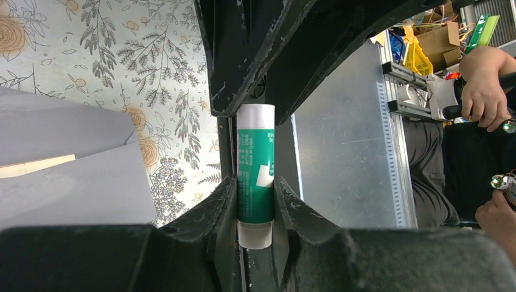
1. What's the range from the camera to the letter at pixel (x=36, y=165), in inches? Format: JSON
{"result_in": 9.8}
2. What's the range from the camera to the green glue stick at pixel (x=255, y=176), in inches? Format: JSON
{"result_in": 5.1}
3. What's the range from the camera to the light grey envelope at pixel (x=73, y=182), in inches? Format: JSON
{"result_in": 10.5}
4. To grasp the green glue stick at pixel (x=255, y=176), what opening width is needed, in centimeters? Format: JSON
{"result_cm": 1.9}
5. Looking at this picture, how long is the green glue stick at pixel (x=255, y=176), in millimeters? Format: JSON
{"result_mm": 74}
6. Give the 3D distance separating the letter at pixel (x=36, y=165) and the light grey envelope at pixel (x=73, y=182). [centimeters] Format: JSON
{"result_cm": 3.4}
